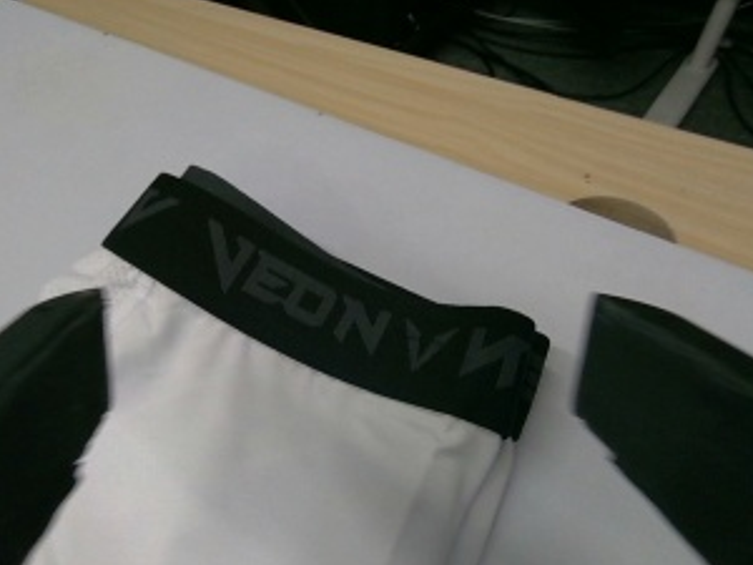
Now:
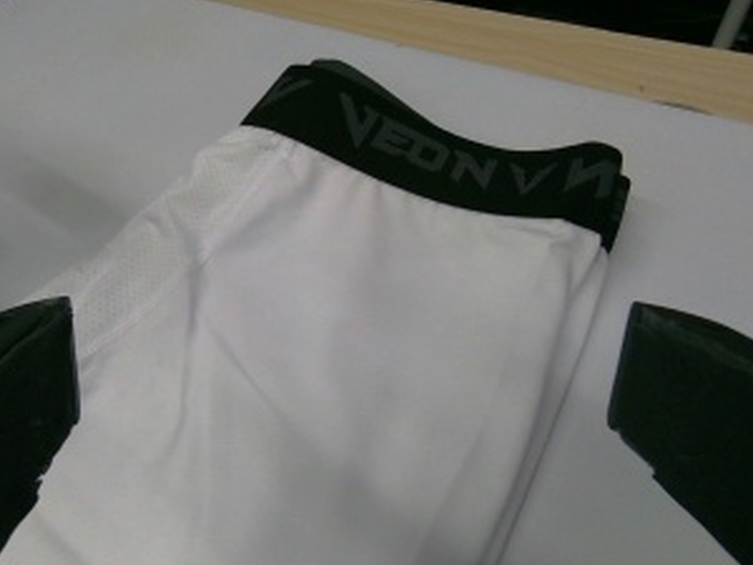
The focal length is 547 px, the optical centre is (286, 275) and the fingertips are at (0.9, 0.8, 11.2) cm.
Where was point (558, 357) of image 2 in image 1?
out of view
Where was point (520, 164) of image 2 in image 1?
[417, 323]
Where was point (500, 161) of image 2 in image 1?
[395, 316]
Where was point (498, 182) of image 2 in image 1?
[388, 346]
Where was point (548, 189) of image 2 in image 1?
[443, 368]
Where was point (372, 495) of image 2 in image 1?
out of view
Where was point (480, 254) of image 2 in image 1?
[357, 450]
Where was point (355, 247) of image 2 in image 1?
[214, 421]
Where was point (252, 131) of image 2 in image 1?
[109, 259]
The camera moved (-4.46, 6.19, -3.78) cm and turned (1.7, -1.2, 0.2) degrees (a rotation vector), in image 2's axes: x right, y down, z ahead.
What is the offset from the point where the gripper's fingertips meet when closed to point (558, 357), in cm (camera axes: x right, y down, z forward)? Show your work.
In image 1: out of view, so can't triangulate
Depth ~ 17.5 cm
Right of the camera = (x - centre x) * depth / focal length = (558 - 286) * 17.5 / 547 = 8.7 cm
Down from the camera = (y - centre y) * depth / focal length = (357 - 275) * 17.5 / 547 = 2.6 cm
From the fingertips = (right, down, depth) - fingertips = (8.7, 2.6, 17.5) - (0.9, 0.8, 11.2) = (7.8, 1.8, 6.3) cm
Would the fingertips close on that exact spot? no
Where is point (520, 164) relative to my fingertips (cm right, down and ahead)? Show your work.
In image 1: (417, 323)
Lens distortion: small
Corrected for the turn = (417, 323) rotated by (-1.7, 1.2, -0.2) degrees = (430, 339)
Shift in y = 339 - 164 = 175 px
Pixels from centre = 339 - 275 = 64 px
Depth = (focal length * move down - pixels from centre * move ahead) / shift = (547 * 6.19 - 64 * (-3.78)) / 175 = (3385.93 - (-241.92)) / 175 = 3627.85 / 175 = 20.7 cm
Right of the camera = (x - centre x) * depth / focal length = (520 - 286) * 20.7 / 547 = 8.9 cm
Down from the camera = (y - centre y) * depth / focal length = (164 - 275) * 20.7 / 547 = -4.2 cm
From the fingertips = (right, down, depth) - fingertips = (8.9, -4.2, 20.7) - (0.9, 0.8, 11.2) = (8.0, -5.0, 9.5) cm
Would the fingertips close on that exact spot? no
